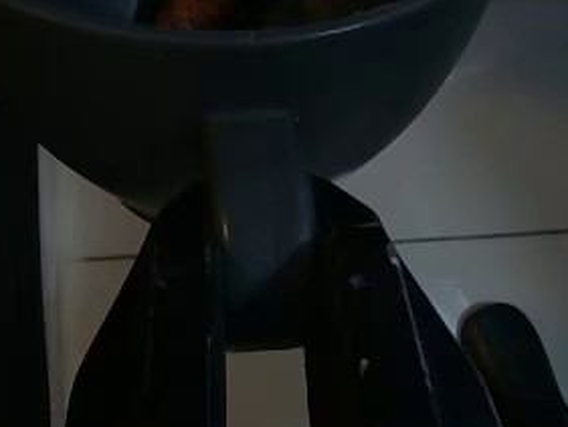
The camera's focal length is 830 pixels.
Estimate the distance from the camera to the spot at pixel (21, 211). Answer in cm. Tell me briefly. 66 cm from the camera.
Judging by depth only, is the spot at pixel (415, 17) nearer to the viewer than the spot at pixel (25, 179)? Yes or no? Yes
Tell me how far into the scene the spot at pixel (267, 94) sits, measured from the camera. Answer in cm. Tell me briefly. 10 cm.
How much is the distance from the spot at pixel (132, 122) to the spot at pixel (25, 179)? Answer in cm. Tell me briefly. About 58 cm, straight-line.
